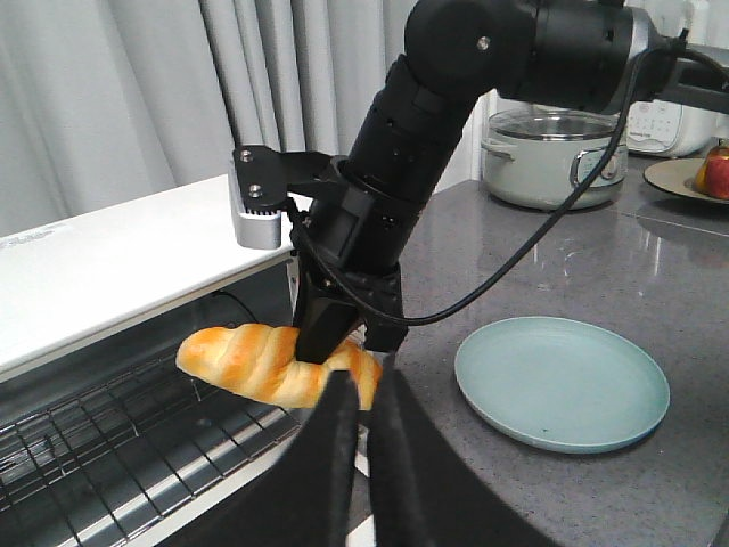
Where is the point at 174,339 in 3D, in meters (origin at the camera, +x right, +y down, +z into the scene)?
(-0.199, 0.092, 0.590)

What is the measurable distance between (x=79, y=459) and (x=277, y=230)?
0.309 m

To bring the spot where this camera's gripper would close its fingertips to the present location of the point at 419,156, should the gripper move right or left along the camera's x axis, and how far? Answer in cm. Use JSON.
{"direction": "right", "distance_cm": 3.1}

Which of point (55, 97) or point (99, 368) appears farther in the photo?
point (55, 97)

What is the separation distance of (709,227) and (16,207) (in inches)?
36.94

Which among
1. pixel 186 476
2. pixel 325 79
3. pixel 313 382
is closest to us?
pixel 313 382

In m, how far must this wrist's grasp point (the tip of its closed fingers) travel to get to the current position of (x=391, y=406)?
0.023

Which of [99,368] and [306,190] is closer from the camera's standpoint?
[306,190]

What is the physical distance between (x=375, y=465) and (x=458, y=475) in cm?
2.5

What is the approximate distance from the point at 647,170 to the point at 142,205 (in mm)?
906

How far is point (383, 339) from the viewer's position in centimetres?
31.7

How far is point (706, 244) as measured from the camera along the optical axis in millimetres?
818

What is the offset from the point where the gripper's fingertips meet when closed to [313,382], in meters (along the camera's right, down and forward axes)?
(-0.034, 0.054, 0.256)

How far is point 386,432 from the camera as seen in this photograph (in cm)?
8.7

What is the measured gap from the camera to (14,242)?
465 millimetres

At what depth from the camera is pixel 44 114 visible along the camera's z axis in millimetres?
623

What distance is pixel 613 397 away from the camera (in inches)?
21.38

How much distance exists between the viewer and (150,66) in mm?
679

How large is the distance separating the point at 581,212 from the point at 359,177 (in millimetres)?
717

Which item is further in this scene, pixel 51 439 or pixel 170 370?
pixel 170 370

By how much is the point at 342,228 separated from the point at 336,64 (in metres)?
0.618

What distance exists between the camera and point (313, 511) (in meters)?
0.066

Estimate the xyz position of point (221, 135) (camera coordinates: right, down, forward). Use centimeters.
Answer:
(-19.4, -15.6, 75.9)

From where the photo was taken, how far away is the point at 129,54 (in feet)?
2.117

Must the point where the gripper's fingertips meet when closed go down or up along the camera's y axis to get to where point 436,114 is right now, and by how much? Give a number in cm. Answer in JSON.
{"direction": "up", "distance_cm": 10.5}

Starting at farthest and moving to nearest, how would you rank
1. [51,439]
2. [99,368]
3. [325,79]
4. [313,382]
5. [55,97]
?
[325,79]
[55,97]
[99,368]
[51,439]
[313,382]

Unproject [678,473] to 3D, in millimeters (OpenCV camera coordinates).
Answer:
(255, 182, 462)
